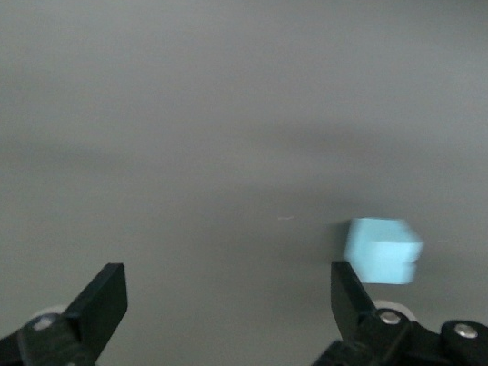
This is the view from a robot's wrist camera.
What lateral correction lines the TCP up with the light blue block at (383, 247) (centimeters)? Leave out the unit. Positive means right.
18
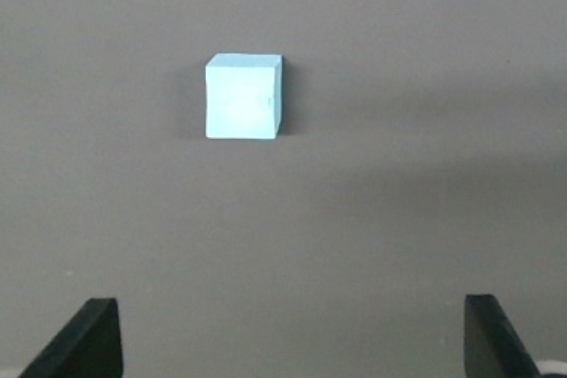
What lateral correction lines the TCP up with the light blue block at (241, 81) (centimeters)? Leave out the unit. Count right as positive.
-6
